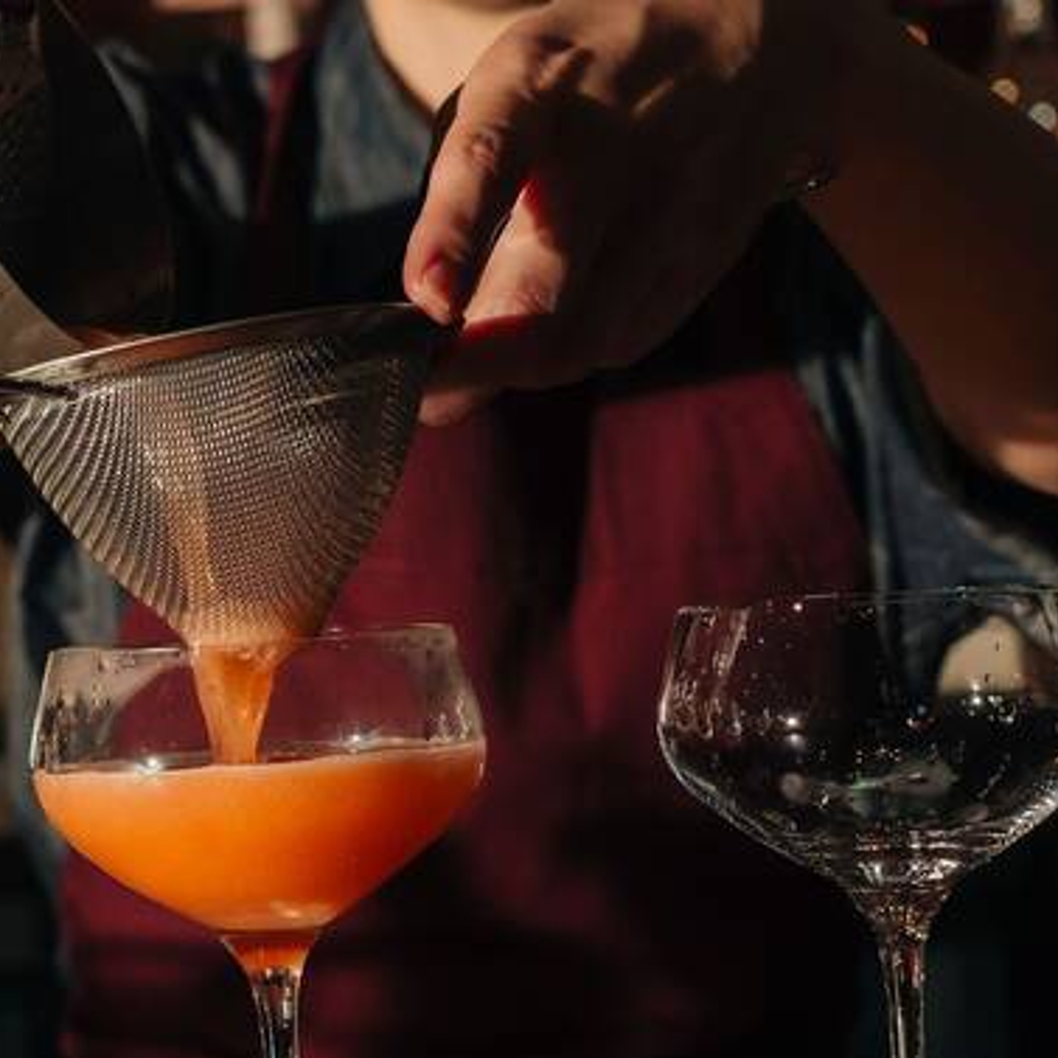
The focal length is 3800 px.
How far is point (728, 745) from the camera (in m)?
0.738
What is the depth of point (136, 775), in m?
0.795
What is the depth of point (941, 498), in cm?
104.4
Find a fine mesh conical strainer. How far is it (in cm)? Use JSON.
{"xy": [220, 456], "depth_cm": 75.0}
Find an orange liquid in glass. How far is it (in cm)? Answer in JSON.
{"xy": [265, 832], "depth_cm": 79.5}
